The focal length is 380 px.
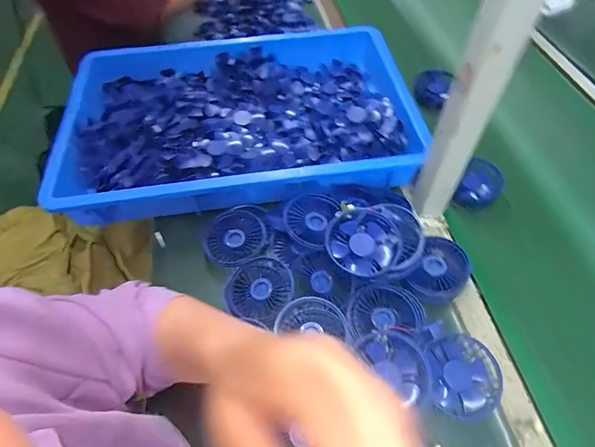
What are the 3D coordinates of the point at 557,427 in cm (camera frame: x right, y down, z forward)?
(40.3, 31.5, 59.2)

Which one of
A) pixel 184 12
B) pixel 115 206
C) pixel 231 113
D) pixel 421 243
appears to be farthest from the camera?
pixel 184 12

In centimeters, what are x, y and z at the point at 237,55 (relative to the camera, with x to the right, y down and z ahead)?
(-11.4, -31.8, 72.3)

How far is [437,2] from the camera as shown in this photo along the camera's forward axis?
1.39 meters

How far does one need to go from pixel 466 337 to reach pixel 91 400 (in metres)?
0.39

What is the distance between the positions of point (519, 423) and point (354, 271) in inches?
9.50

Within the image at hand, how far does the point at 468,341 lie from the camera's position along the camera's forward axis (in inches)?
17.77

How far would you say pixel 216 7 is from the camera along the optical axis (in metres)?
0.85

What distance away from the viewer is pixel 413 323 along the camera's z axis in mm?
450

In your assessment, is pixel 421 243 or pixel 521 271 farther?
pixel 521 271

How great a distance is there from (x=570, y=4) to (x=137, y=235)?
1.17 metres

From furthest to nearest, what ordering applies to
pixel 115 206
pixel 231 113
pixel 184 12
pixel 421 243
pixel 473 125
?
pixel 184 12
pixel 231 113
pixel 115 206
pixel 421 243
pixel 473 125

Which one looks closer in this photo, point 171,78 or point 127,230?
point 171,78

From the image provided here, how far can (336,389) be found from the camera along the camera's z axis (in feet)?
0.54

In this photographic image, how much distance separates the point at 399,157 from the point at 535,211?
27.3 centimetres

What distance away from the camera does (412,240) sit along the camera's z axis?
0.48 metres

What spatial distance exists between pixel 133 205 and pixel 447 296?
0.44 m

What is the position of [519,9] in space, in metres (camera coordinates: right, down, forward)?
(0.194, -0.187, 0.330)

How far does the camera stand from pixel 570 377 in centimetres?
60.1

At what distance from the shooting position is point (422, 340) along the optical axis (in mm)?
444

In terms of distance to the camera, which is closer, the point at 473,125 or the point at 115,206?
the point at 473,125

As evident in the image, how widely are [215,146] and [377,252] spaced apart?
0.30m

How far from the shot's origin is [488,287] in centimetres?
67.6
